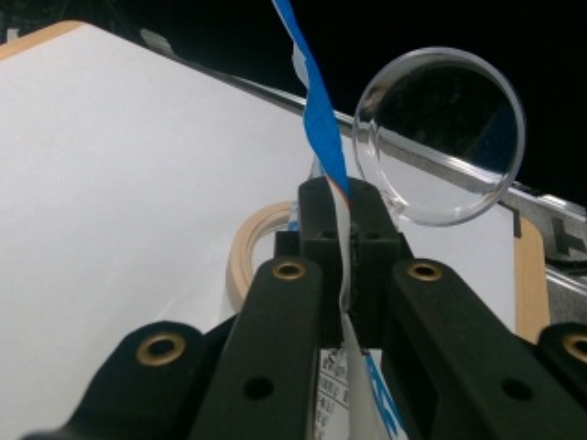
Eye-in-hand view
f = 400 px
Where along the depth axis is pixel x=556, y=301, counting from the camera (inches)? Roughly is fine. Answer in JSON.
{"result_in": 47}

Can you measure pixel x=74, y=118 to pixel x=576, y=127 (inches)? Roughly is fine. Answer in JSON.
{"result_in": 41}

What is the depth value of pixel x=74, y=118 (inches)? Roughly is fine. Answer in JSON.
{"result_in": 14}

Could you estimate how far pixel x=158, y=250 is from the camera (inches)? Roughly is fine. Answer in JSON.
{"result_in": 11}

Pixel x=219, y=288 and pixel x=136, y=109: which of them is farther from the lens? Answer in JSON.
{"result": "pixel x=136, y=109"}

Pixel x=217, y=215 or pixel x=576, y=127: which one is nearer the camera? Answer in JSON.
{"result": "pixel x=217, y=215"}

